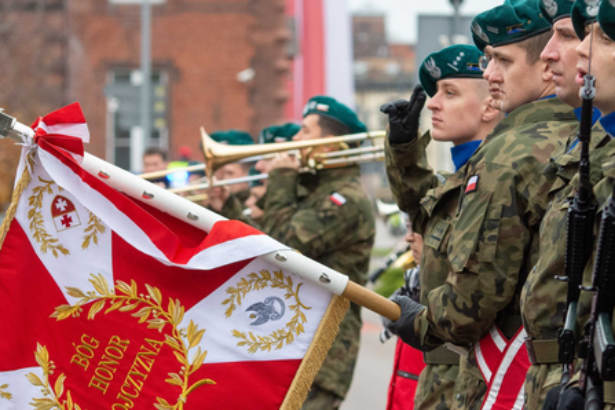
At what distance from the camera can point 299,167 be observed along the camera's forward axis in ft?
47.3

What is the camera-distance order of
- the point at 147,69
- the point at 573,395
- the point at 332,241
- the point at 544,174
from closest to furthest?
the point at 573,395 < the point at 544,174 < the point at 332,241 < the point at 147,69

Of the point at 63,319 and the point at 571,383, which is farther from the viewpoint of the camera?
the point at 63,319

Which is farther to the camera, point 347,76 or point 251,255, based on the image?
point 347,76

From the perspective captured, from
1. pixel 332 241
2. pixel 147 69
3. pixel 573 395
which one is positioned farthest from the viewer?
pixel 147 69

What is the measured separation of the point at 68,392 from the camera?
8953 millimetres

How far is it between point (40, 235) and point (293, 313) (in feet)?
3.04

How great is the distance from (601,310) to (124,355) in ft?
7.22

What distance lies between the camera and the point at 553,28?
8.84m

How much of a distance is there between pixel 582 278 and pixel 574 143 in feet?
3.41

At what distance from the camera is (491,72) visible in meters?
9.37

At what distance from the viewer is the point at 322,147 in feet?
47.4

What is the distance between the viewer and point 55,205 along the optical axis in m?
9.21

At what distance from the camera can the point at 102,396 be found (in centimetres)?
885

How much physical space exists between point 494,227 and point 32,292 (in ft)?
4.90

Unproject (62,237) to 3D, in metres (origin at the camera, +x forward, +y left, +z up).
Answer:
(9.13, 0.75, -0.10)

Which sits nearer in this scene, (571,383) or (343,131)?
(571,383)

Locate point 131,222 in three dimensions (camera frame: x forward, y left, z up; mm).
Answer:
(8977, 528, -52)

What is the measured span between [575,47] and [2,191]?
229 feet

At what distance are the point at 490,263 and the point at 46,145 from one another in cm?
147

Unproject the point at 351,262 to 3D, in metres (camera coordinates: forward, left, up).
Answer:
(13.93, -0.20, -0.27)

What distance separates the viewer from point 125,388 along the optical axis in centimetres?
879

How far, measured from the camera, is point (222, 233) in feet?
28.7
